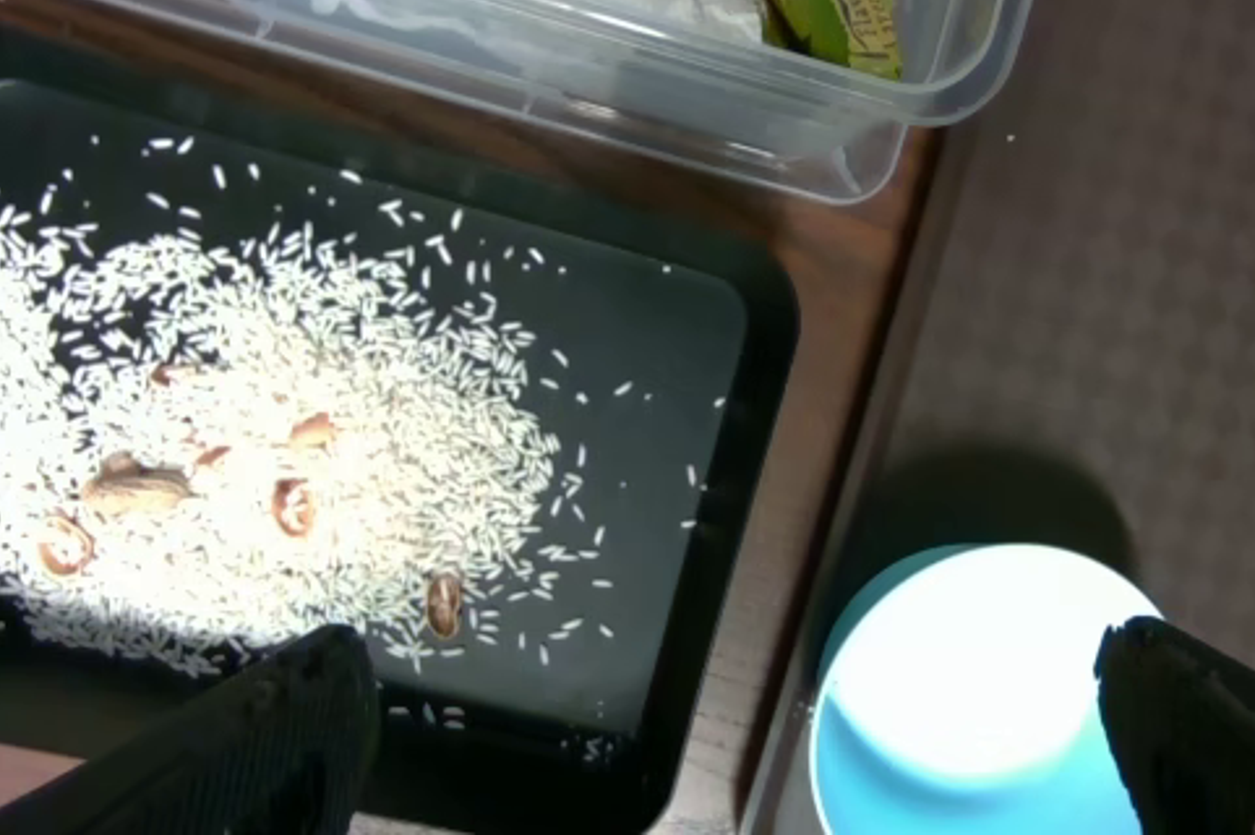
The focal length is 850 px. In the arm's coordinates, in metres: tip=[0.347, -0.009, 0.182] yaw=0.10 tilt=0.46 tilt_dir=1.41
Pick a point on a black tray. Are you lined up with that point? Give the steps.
Black tray: pixel (664, 311)
Going straight down, the gripper lands at: (654, 462)
Gap right in the picture ≈ 0.003 m
Gap up in the picture ≈ 0.050 m
Picture right, in the arm's axes = (cos(yaw), sin(yaw)) = (cos(0.10), sin(0.10)) = (0.995, 0.100)
Picture up, in the arm's axes = (-sin(yaw), cos(yaw)) = (-0.100, 0.995)
Move = gap right × picture right + gap up × picture up = 0.003 × (0.995, 0.100) + 0.050 × (-0.100, 0.995) = (-0.002, 0.050) m
Target = tip + move = (0.347, -0.009) + (-0.002, 0.050) = (0.345, 0.041) m
Distance to move = √((-0.002)² + 0.050²) = 0.050 m
Lined up (within 0.02 m)? 0.050 ≥ 0.02, so no
